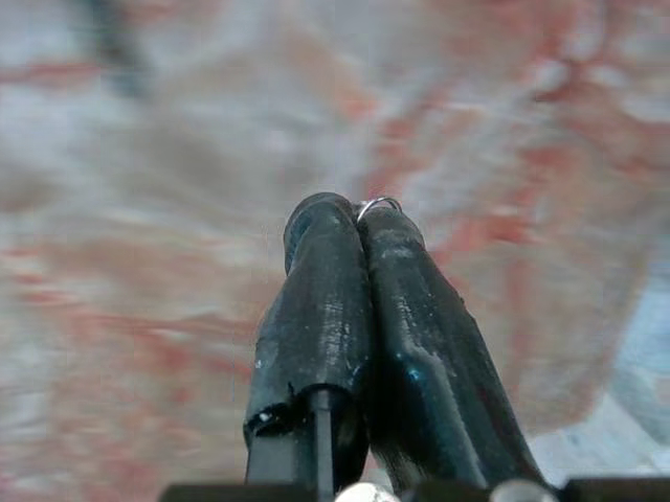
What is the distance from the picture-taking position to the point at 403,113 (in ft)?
0.994

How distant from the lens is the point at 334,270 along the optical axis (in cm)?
6.4

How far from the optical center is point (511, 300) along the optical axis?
1.432ft

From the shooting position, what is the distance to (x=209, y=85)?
0.264m

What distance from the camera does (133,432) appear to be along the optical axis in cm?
42.1

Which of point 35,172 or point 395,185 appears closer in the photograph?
point 35,172

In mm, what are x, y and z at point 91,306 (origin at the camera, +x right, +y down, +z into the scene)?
(-186, 54, 333)

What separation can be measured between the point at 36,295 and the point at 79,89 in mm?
166

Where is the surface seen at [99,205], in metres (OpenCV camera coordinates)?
(-0.157, -0.023, 0.291)

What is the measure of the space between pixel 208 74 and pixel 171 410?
32.4cm

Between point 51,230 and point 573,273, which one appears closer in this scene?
point 51,230

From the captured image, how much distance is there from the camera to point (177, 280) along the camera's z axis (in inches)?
13.27

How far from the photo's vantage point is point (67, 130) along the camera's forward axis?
0.855ft

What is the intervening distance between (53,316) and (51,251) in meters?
0.062

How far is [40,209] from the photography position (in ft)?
0.933

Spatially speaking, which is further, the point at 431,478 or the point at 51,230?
the point at 51,230

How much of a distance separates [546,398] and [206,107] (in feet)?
1.867
